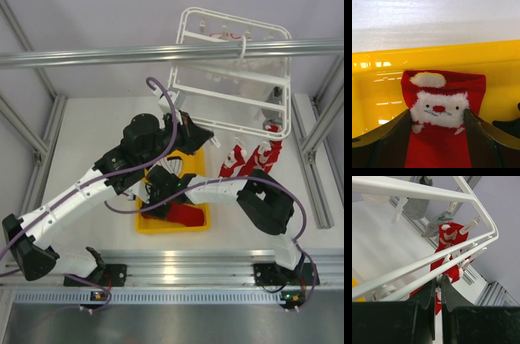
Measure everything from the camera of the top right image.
Need the left-right offset of the yellow tray at <366, 64> wrt the fingertips. Report lengths in cm. 3.8cm left
Please report the distance between the fingertips and the red sock at <443, 85>. Report lengths in cm. 3.8cm
What's the depth of the yellow tray at <366, 64> in this frame in cm? 8.2cm
